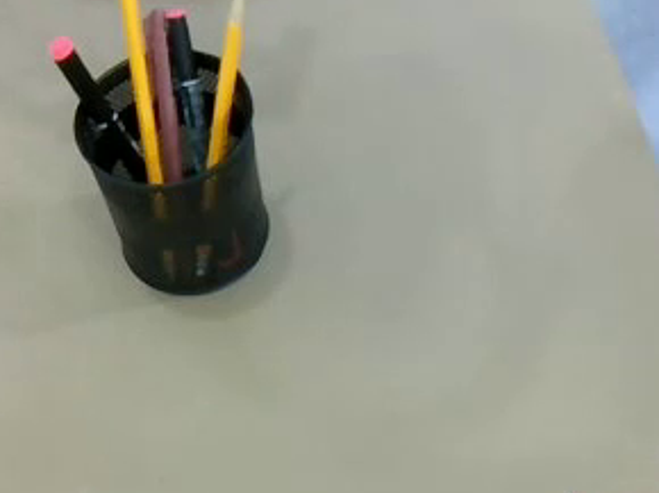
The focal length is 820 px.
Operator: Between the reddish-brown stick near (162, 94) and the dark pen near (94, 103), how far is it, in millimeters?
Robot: 33 millimeters
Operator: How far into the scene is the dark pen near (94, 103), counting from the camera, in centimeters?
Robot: 36.9 centimeters
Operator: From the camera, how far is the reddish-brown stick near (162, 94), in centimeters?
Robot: 38.1 centimeters
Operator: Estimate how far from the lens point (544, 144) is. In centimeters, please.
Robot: 48.3 centimeters
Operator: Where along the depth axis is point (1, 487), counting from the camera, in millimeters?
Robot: 375 millimeters
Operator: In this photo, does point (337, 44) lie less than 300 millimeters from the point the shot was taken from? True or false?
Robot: False
